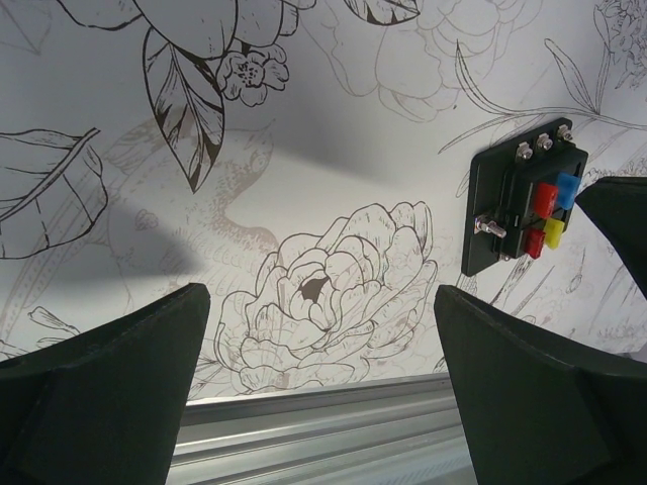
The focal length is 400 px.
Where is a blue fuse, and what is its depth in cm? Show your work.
Position in the image: (567, 184)
Opposite edges: (561, 206), (570, 175)
Size in pixels = √((570 − 561)² + (206 − 175)²) = 32 px
Physical size ≈ 1.7 cm
Depth = focal length × physical size / size in pixels = 400 × 1.7 / 32 = 21.2 cm
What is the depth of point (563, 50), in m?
0.196
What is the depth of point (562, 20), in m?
0.185
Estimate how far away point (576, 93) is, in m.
0.218
